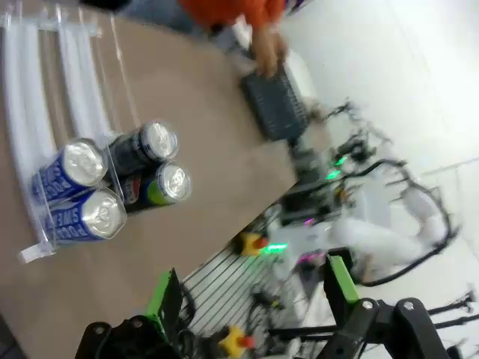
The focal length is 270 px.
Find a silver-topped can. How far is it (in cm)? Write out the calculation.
Location: (138, 149)
Opposite edges: (137, 128), (150, 167)
Size in the image = sqrt((150 - 137)**2 + (167 - 128)**2) = 41 px
Real size ~ 5.3 cm
Distance from the camera = focal length * real size / size in the image = 270 * 5.3 / 41 = 34.9 cm
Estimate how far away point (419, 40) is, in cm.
294.3
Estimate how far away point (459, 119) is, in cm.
305.1
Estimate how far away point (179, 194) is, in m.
0.340
